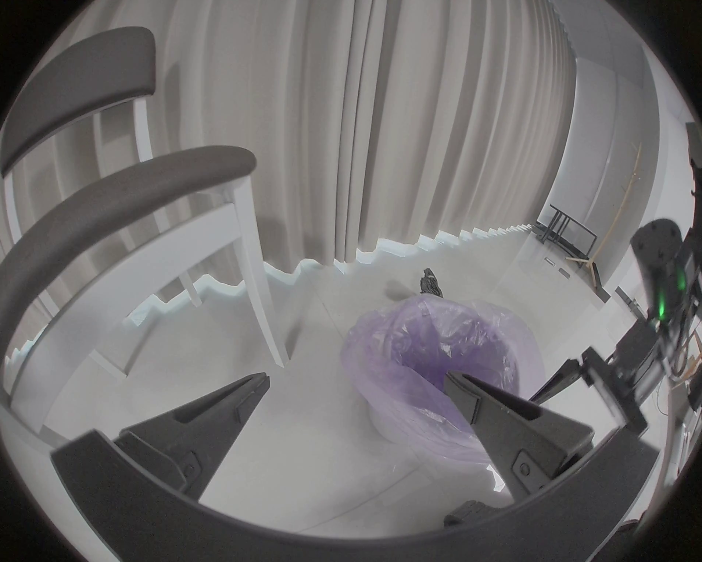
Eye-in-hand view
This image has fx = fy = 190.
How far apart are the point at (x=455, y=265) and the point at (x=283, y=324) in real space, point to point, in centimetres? It's about 83 cm.
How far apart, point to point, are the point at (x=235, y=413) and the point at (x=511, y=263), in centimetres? Roughly 144 cm in a straight line.
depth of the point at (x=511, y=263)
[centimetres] The depth is 100 cm.
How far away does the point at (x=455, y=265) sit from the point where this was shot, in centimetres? The camera is 88 cm from the point at (x=455, y=265).
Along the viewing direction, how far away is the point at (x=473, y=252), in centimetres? Around 103 cm.
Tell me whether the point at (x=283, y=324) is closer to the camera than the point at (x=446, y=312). No.
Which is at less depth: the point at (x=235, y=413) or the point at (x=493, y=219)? It's the point at (x=235, y=413).
